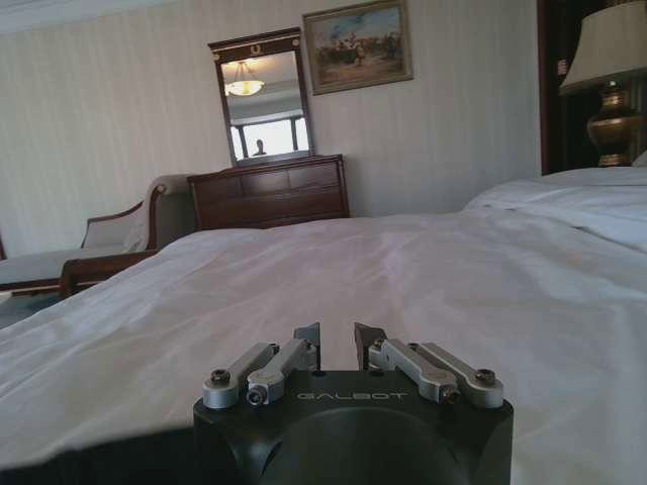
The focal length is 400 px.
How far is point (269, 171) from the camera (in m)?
2.830
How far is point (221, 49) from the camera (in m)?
3.057
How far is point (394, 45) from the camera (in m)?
3.018
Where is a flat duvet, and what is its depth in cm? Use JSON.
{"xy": [404, 273], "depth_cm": 60.6}
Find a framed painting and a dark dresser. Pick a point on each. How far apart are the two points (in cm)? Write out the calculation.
Framed painting: at (358, 45), depth ≈ 303.7 cm
Dark dresser: at (267, 192), depth ≈ 286.1 cm
Offset in the image plane ≈ 133.8 cm
Depth offset = 303.7 - 286.1 = 17.6 cm
Straight-line distance = √(offset in the image plane² + depth offset²) = √(133.8² + 17.6²) = 135.0 cm
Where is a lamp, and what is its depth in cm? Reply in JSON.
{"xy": [611, 80], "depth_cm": 175.7}
